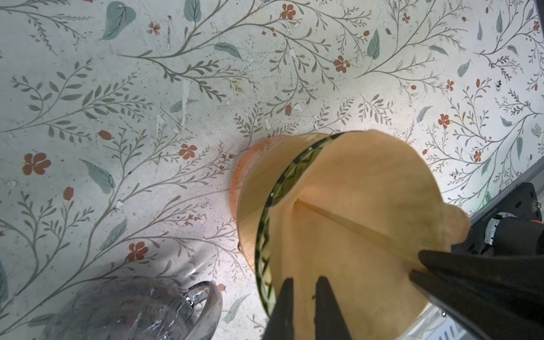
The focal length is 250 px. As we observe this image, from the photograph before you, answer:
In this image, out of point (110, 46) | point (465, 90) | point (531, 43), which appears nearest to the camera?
point (110, 46)

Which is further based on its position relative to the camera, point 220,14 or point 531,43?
point 531,43

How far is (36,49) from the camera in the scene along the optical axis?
0.680ft

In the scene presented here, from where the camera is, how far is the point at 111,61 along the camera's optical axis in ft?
0.714

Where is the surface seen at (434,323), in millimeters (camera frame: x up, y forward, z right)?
(-187, 316, 214)

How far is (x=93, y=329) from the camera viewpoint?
185mm

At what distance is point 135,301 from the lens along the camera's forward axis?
0.671 ft

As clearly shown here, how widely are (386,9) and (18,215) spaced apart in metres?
0.388

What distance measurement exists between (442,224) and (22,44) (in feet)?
0.997

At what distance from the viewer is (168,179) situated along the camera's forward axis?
0.235 metres

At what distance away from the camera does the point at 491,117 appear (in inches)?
12.59

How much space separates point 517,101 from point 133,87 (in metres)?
0.503

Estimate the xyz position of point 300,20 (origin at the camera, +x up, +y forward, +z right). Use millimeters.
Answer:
(146, 249, 30)

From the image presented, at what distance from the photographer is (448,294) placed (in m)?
0.095

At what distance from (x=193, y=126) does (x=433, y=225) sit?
0.661 ft

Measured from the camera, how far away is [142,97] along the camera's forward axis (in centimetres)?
22.5

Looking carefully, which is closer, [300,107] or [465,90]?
[300,107]
